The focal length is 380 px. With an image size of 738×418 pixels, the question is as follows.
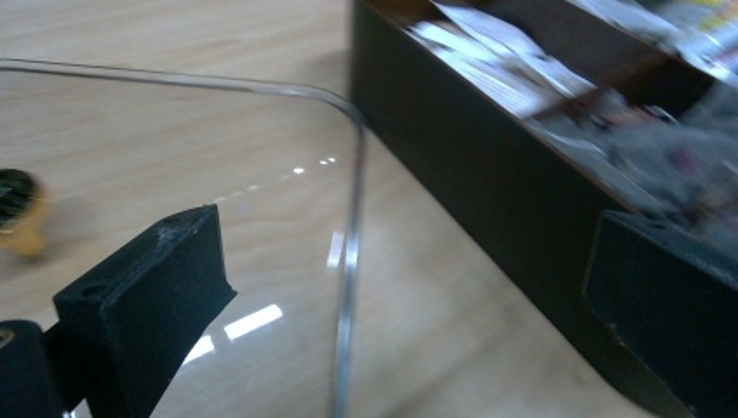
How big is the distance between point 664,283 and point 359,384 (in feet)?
0.318

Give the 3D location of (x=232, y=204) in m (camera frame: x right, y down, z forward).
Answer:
(-0.063, -0.002, 0.174)

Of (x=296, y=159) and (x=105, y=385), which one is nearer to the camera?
(x=105, y=385)

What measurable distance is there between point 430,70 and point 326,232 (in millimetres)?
81

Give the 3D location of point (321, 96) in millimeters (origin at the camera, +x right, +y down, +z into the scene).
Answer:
(-29, -69, 230)

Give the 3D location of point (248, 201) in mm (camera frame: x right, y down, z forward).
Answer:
(-56, -4, 176)

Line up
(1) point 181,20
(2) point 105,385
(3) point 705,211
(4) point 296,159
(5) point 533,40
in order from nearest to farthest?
1. (2) point 105,385
2. (3) point 705,211
3. (4) point 296,159
4. (5) point 533,40
5. (1) point 181,20

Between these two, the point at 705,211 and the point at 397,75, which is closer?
the point at 705,211

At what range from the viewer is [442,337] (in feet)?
0.468

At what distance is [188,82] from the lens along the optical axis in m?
0.229

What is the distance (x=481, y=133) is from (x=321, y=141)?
93mm

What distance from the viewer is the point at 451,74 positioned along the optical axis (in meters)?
0.142

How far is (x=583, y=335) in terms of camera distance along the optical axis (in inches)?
5.34

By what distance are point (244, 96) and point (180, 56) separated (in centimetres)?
6.4

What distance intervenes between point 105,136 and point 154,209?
0.202ft

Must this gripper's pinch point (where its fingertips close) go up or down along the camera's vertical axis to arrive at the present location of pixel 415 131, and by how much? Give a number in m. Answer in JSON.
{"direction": "up", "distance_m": 0.044}

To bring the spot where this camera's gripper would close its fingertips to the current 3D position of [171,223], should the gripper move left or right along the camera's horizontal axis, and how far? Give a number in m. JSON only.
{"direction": "left", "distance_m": 0.049}

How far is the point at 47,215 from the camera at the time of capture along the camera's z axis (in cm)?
16.3

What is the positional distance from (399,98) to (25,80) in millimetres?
219

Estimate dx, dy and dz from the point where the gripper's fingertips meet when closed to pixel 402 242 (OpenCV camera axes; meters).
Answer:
(0.005, 0.007, 0.054)

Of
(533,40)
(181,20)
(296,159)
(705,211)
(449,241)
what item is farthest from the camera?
(181,20)

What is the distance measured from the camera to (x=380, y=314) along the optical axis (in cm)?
14.6

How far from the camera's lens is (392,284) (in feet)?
0.508

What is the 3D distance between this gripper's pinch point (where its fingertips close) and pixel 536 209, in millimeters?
53

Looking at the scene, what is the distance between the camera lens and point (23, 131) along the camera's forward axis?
19.3cm

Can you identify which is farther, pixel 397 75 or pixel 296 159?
pixel 296 159

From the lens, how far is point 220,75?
0.236 meters
